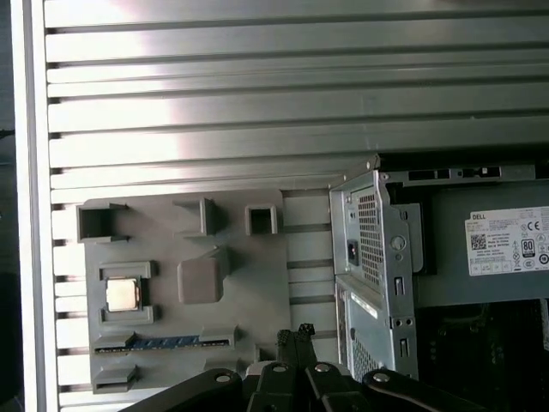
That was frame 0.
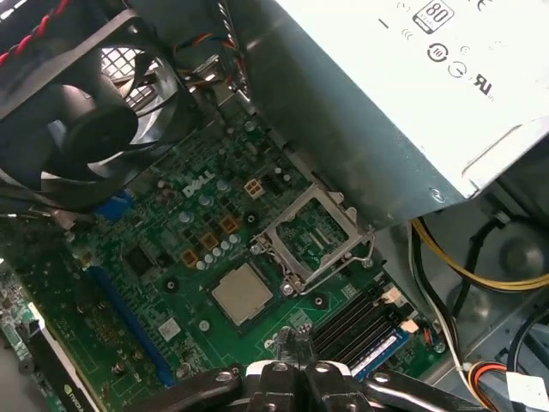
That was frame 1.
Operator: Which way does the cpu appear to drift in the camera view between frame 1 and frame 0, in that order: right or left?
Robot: left
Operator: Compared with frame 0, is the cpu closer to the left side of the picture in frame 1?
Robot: no
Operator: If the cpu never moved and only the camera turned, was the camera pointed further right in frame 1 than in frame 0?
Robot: no
